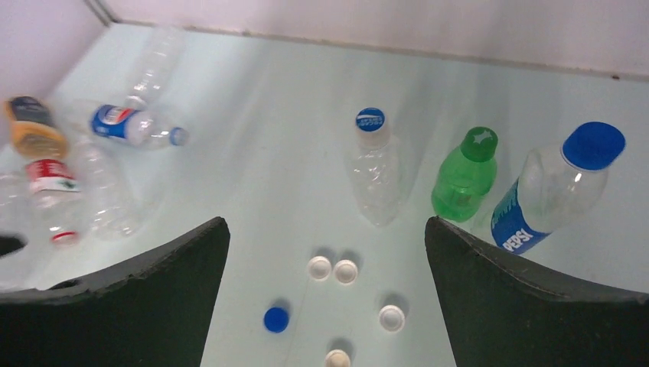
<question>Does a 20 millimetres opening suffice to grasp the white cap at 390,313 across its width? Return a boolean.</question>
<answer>false</answer>
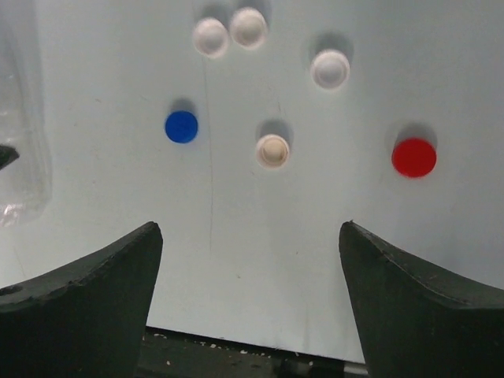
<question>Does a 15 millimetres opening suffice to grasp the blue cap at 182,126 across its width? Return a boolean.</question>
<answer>false</answer>
